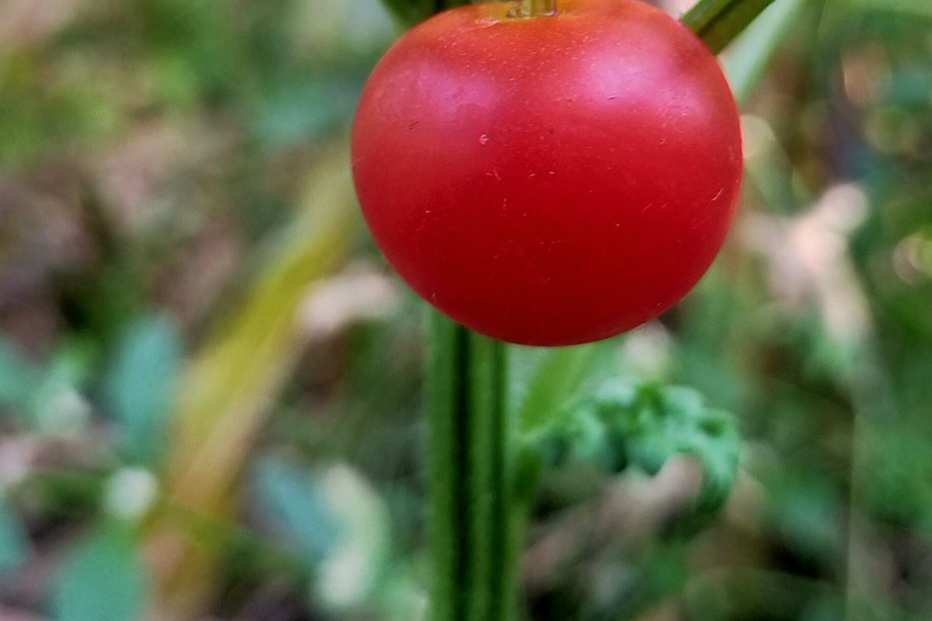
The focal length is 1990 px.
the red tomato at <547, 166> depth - 10 centimeters
